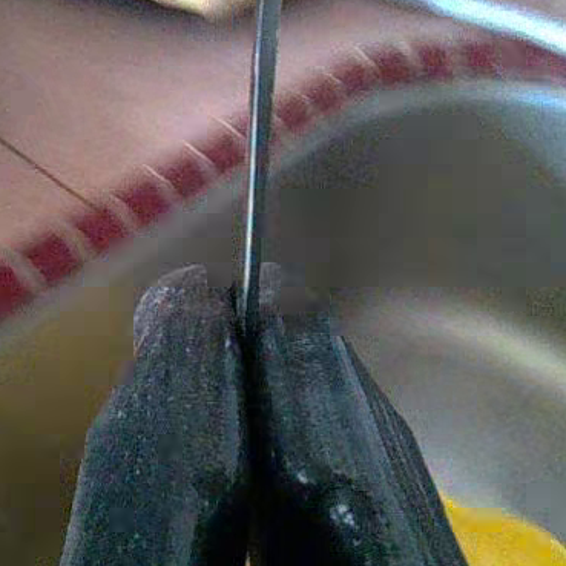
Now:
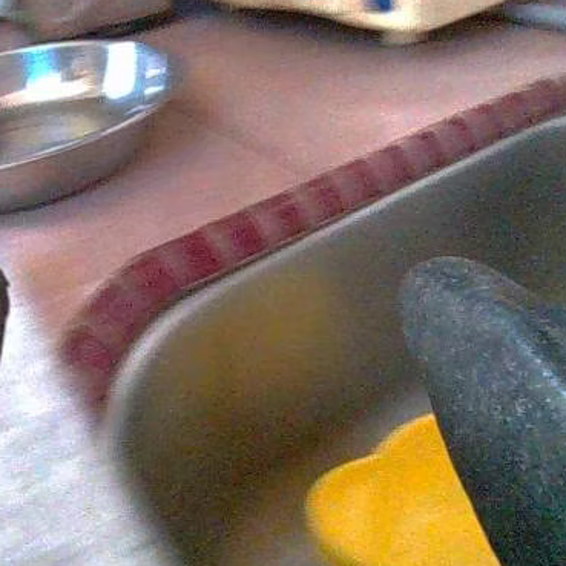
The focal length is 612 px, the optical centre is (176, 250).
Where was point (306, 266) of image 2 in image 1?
[84, 312]
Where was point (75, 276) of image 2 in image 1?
out of view
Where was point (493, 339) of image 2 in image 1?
on the gripper
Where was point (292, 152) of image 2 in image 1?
[74, 168]
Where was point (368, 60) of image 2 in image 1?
[178, 40]
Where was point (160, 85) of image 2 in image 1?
out of view
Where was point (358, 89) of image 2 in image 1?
[160, 79]
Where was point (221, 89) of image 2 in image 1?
[11, 83]
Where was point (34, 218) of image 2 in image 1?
out of view
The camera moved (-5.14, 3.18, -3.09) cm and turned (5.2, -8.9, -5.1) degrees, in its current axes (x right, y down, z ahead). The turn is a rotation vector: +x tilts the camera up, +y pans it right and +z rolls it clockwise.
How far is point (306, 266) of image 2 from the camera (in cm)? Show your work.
In image 1: (84, 312)
Lens distortion: small
With the camera's turn undone = (84, 312) rotated by (-5.2, 8.9, 5.1) degrees = (172, 363)
Shift in x = 172 - 306 = -134 px
Pixels from centre = 172 - 176 = -4 px
Depth = (focal length · move right - pixels from centre · move ahead) / shift = (612 · (-5.14) - (-4) · (-3.09)) / (-134) = (-3145.68 - 12.36) / (-134) = -3158.04 / (-134) = 23.6 cm
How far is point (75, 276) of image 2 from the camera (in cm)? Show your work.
In image 1: out of view, so can't triangulate
Depth by eye ≈ 21.7 cm
